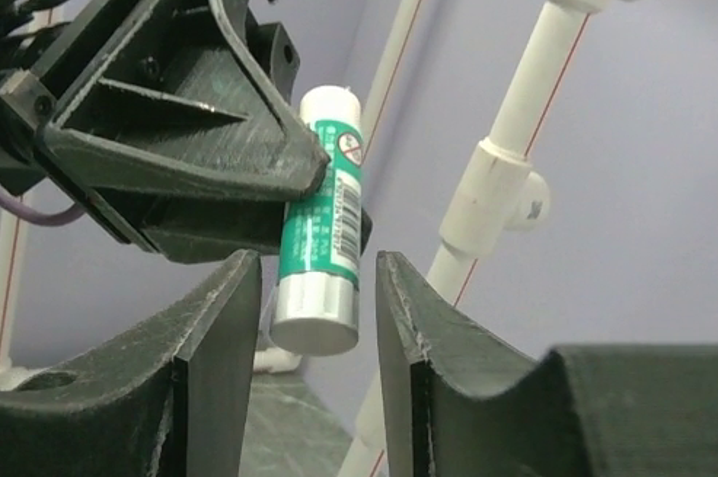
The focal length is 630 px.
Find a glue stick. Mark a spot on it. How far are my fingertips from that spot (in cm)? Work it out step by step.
Where the fingertips would meet: at (319, 267), depth ≈ 14.9 cm
Glue stick: at (321, 237), depth ≈ 14.5 cm
Forward = object depth − fingertip depth = 14.5 − 14.9 = -0.4 cm
Right of the fingertips ≈ 0.1 cm
Down from the fingertips ≈ -0.7 cm
Total distance = √(forward² + right² + down²) = √((-0.4)² + 0.1² + (-0.7)²) = 0.8 cm
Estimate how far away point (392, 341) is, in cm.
10.1
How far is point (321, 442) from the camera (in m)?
0.793
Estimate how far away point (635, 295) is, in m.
0.571
